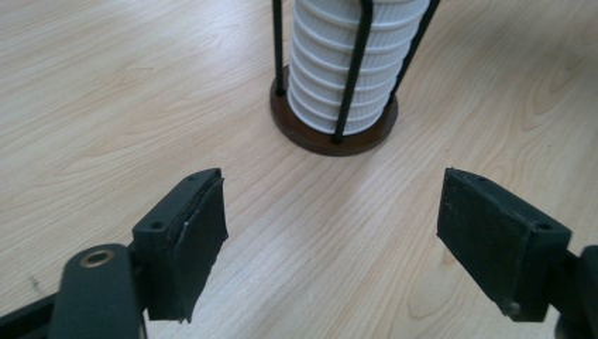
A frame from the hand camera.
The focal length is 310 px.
Input: Please compute the straight-line distance between the spot at pixel (270, 62) and the spot at pixel (413, 36). [centimeters] A rough figure will do.
Output: My estimate is 14cm.
Input: Distance from camera: which is greater, the spot at pixel (270, 62) or the spot at pixel (413, 36)?
Output: The spot at pixel (270, 62) lies farther out.
Input: Figure out whether the spot at pixel (41, 278) or the spot at pixel (468, 44) is nearer the camera.
Output: I'd say the spot at pixel (41, 278).
Input: Which one's nearer, the spot at pixel (312, 170) or the spot at pixel (440, 52)?
Output: Looks like the spot at pixel (312, 170).
Input: Could you estimate how far the spot at pixel (253, 215) is from the camera? [centimeters] A rough figure will do.
Output: 21cm from the camera.
Input: How far is the spot at pixel (468, 44) away from the spot at pixel (41, 278)? [centimeters] A rough figure will do.
Output: roughly 42cm
